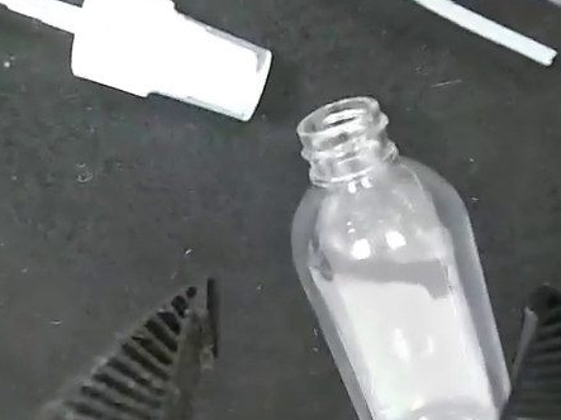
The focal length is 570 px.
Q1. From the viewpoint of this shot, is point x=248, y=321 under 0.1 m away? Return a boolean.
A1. false

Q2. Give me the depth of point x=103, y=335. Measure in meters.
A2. 0.182 m

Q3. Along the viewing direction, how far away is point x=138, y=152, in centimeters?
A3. 15.4 cm

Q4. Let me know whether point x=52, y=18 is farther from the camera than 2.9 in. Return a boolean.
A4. true

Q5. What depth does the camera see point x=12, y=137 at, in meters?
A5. 0.153 m

